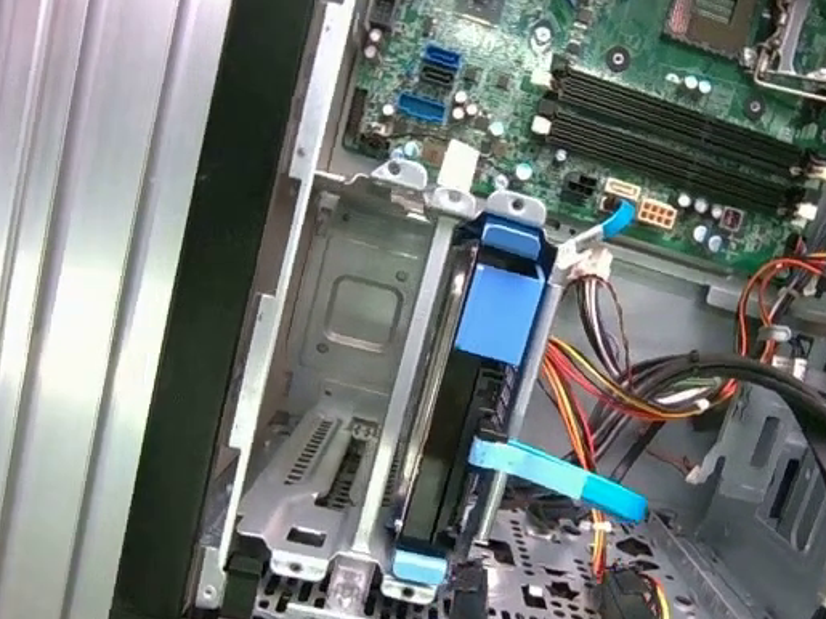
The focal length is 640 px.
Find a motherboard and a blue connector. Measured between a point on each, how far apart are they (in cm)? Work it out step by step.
Motherboard: at (599, 87), depth ≈ 31.2 cm
Blue connector: at (421, 108), depth ≈ 30.8 cm
Difference across the image ≈ 8.8 cm
Depth difference = 31.2 - 30.8 = 0.4 cm
Distance = √(difference across the image² + depth difference²) = √(8.8² + 0.4²) = 8.8 cm
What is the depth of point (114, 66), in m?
0.310
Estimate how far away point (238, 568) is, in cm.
18.4
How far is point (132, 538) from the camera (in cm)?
17.5
